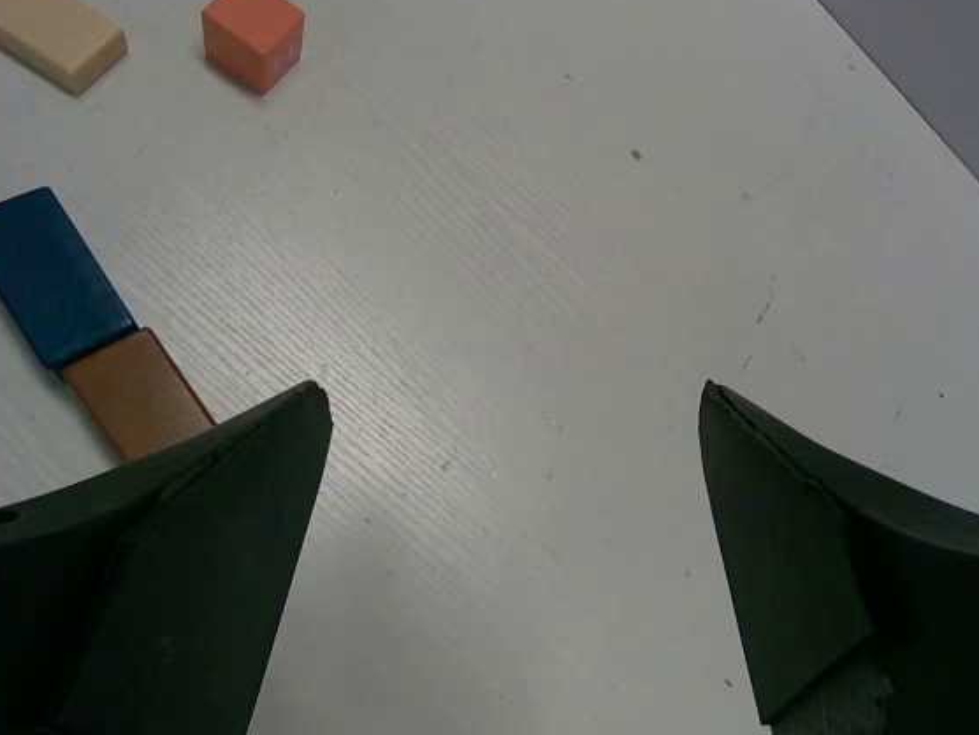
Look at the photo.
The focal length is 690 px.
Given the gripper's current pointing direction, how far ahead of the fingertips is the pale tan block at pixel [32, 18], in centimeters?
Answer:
17.4
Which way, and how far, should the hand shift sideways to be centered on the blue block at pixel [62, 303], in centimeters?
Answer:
left by 15.5
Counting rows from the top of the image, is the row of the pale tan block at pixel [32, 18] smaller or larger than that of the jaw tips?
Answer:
smaller
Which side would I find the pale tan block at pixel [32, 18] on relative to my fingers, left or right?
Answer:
left
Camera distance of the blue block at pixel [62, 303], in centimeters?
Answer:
22.9
